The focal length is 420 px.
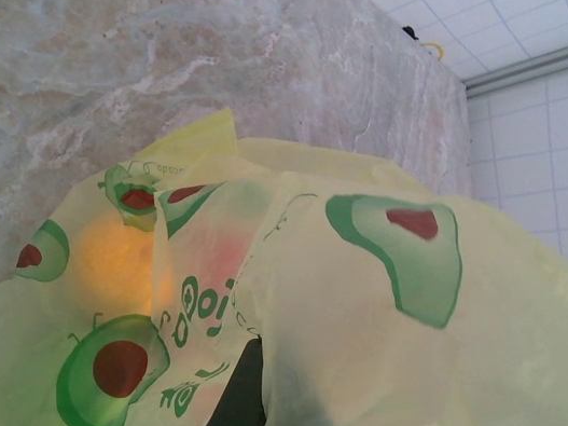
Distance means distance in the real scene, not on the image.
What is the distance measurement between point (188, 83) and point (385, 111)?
1.052ft

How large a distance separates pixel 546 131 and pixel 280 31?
0.59 meters

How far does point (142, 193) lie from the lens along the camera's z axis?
254 mm

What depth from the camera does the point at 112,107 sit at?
11.07 inches

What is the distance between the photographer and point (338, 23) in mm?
511

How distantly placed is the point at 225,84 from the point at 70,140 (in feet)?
0.49

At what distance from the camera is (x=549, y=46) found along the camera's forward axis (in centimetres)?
75.1

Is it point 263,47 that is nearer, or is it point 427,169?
point 263,47

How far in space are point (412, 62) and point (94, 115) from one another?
1.733 ft

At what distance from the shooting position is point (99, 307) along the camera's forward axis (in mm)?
237

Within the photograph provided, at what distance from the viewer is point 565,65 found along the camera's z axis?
75.7 centimetres

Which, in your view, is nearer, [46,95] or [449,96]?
[46,95]

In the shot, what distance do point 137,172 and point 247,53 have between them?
18.7 cm

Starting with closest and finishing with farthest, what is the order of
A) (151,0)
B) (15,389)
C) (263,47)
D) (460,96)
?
(15,389), (151,0), (263,47), (460,96)

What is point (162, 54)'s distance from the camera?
317 mm

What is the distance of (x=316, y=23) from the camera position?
0.48 metres

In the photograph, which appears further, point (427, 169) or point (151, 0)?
point (427, 169)

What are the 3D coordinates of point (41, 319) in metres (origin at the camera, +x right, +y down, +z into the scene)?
(-0.133, 0.059, 0.224)

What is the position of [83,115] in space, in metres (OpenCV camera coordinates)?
(-0.129, -0.063, 0.265)

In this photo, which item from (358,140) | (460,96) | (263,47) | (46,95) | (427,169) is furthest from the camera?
(460,96)

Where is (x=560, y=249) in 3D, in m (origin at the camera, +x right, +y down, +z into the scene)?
(0.473, 0.063, 0.739)

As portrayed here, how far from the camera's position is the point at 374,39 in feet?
1.88

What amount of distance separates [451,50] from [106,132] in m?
0.67
